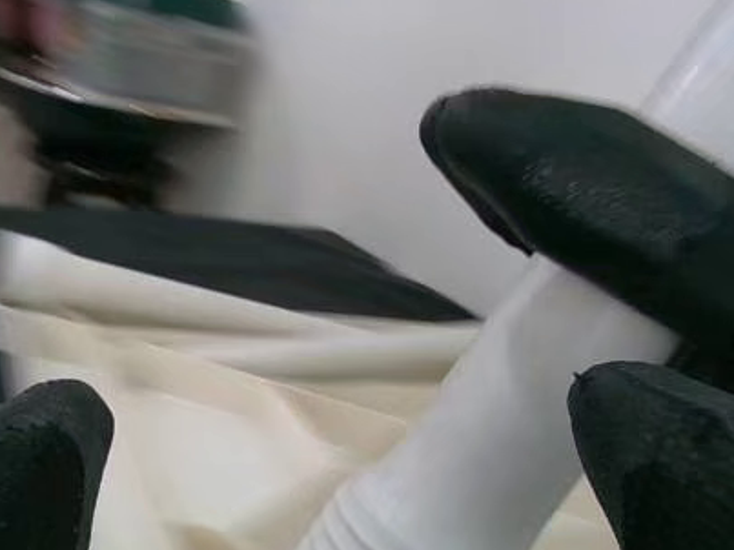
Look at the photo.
**Question:** What's the camera's distance to the spot at pixel (703,549) in meters? Roughly is fine.
**Answer:** Roughly 0.07 m from the viewpoint.

**Question:** Give the 3D distance separating the spot at pixel (733,532) and the spot at pixel (39,439). Answer in meters. Roughly is fine.
**Answer:** Looks like 0.07 m.

**Question:** distance from camera to the spot at pixel (53,396) in meters? Roughly is fine.
**Answer:** About 0.09 m.

**Question:** Estimate how far the spot at pixel (53,396) lies from the spot at pixel (26,503) in the physical scene. Answer in meters. Roughly is fine.
**Answer:** That's roughly 0.02 m.

**Question:** For the spot at pixel (733,532) and the spot at pixel (101,458), whose distance to the camera is larger?
**Answer:** Looks like the spot at pixel (101,458).

**Question:** Tell me the distance between the spot at pixel (101,458) and the spot at pixel (632,181). Answer in meters. Roughly is fine.
**Answer:** The distance is about 0.09 m.

**Question:** Guess how far the spot at pixel (39,439) is from the lens. Answer in meters. Roughly is fine.
**Answer:** Maybe 0.07 m.

